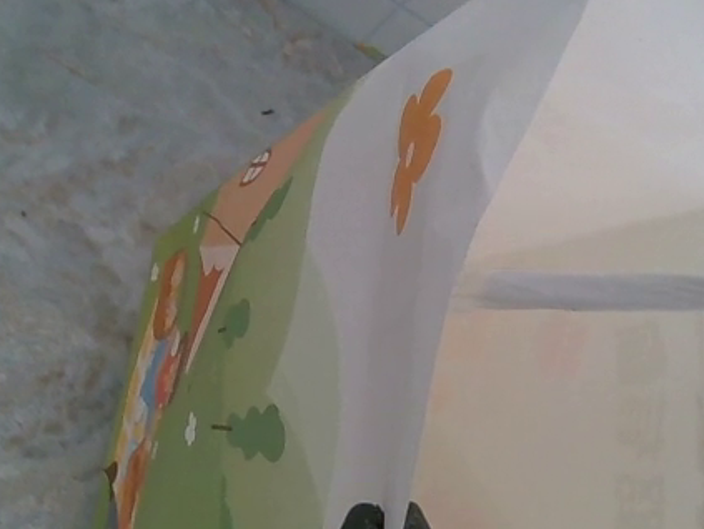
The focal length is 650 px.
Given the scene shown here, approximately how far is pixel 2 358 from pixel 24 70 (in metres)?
0.16

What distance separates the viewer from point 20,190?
346 millimetres

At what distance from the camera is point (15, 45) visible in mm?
369

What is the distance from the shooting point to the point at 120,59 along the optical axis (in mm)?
401

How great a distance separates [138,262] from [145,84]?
0.11 meters

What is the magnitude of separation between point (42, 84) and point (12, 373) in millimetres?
161

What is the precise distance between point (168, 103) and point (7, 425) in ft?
0.68

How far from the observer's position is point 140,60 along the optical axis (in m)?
0.41

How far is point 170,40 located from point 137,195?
0.11 meters

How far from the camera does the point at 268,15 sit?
1.558ft

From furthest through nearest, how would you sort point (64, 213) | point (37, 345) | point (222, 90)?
point (222, 90) → point (64, 213) → point (37, 345)

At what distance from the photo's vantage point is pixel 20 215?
341 millimetres

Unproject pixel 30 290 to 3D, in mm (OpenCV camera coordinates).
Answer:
(-162, 13, 333)

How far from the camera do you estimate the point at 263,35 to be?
466 millimetres

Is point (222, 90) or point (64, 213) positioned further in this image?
point (222, 90)

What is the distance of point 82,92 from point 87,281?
11.2cm

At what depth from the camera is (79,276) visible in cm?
34.7

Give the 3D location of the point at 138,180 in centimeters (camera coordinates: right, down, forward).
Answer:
(-12.2, -4.8, 38.2)

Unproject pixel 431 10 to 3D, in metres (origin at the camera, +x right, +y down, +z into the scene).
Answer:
(0.060, -0.188, 0.498)

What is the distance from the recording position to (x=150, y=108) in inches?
15.78

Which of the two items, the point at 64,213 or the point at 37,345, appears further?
the point at 64,213

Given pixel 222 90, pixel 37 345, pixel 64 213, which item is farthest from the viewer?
pixel 222 90
